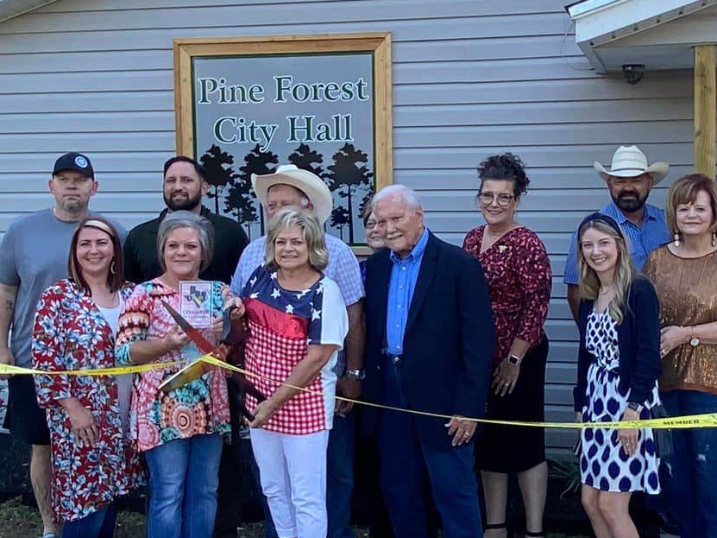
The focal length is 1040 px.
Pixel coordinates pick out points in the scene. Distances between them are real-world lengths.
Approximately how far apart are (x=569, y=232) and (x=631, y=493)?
7.99ft

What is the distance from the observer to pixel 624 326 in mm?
3819

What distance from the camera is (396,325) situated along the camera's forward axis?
4110 mm

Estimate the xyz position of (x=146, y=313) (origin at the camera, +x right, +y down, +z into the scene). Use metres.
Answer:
(-0.81, 0.17, 4.08)

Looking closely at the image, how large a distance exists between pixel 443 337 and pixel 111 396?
1346 mm

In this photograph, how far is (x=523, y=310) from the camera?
4.32 meters

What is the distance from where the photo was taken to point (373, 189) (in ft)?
20.8

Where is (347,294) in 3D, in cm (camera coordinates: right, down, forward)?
(-4, 10, 419)

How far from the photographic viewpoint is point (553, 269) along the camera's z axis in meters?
6.10

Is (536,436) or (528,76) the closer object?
(536,436)

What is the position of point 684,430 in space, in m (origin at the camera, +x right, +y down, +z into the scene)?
(1.27, 0.63, 4.01)

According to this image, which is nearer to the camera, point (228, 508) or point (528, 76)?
point (228, 508)

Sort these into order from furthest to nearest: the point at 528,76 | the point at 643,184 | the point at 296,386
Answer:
the point at 528,76 → the point at 643,184 → the point at 296,386

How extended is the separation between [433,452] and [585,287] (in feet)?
2.83

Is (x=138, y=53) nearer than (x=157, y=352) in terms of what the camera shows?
No

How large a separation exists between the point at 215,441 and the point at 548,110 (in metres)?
2.95

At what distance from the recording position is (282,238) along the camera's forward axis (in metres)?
3.93

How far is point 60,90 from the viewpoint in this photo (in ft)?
22.4

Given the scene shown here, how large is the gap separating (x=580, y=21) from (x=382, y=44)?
6.49 feet

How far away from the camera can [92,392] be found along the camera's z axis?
4136 millimetres

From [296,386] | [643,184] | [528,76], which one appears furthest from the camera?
[528,76]

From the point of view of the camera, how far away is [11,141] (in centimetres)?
695

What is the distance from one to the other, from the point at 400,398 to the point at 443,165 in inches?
98.1
